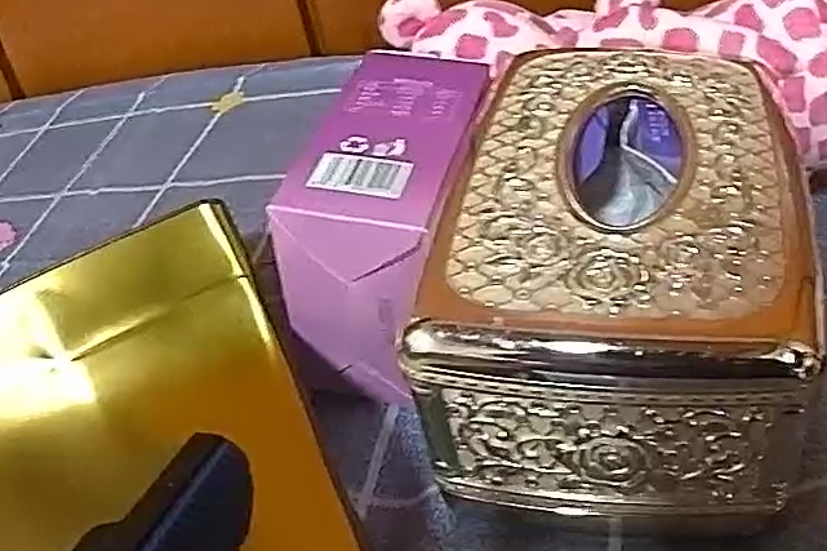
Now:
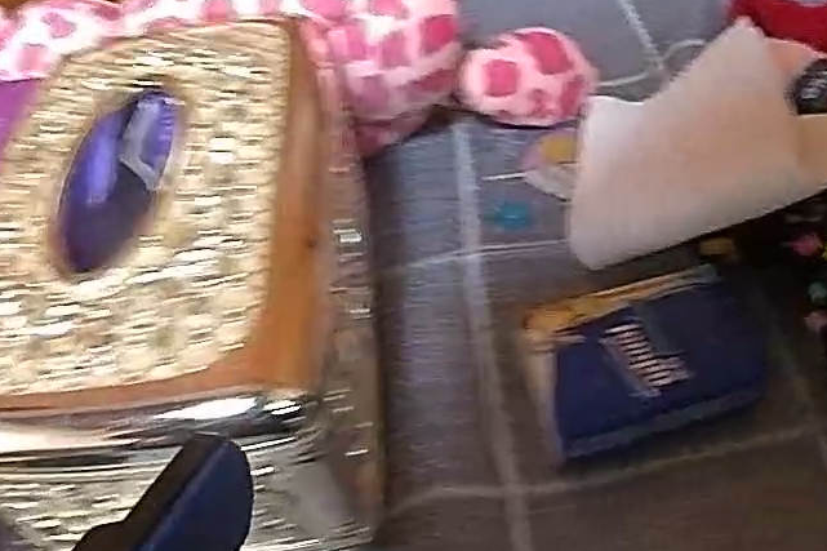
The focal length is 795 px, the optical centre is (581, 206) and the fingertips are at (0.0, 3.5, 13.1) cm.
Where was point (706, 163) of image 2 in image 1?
out of view
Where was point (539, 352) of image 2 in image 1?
out of view
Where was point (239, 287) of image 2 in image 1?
[764, 260]
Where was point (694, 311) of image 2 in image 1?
out of view
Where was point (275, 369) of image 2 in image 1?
[795, 331]
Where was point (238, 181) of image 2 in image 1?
[748, 180]
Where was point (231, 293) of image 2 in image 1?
[759, 264]
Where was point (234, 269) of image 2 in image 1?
[758, 246]
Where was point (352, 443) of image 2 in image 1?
[801, 418]
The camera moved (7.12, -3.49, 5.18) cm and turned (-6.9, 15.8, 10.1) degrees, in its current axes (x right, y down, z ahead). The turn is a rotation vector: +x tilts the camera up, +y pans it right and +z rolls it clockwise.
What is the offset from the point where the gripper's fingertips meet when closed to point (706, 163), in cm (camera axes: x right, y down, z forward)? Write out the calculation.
Match in image 1: out of view, so can't triangulate
Depth by eye ~ 29.7 cm
Right of the camera = (x - centre x) * depth / focal length = (706 - 581) * 29.7 / 795 = 4.7 cm
Down from the camera = (y - centre y) * depth / focal length = (163 - 206) * 29.7 / 795 = -1.6 cm
From the fingertips = (right, down, depth) - fingertips = (4.7, -1.6, 29.7) - (0.0, 3.5, 13.1) = (4.7, -5.1, 16.6) cm
If I closed now, would that point be between the fingertips? no
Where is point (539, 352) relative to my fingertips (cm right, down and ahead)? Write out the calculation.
Match in image 1: out of view, so can't triangulate
Depth by eye ~ 25.6 cm
Right of the camera = (x - centre x) * depth / focal length = (539 - 581) * 25.6 / 795 = -1.4 cm
Down from the camera = (y - centre y) * depth / focal length = (352 - 206) * 25.6 / 795 = 4.7 cm
From the fingertips = (right, down, depth) - fingertips = (-1.4, 4.7, 25.6) - (0.0, 3.5, 13.1) = (-1.4, 1.2, 12.5) cm
If I closed now, would that point be between the fingertips? no
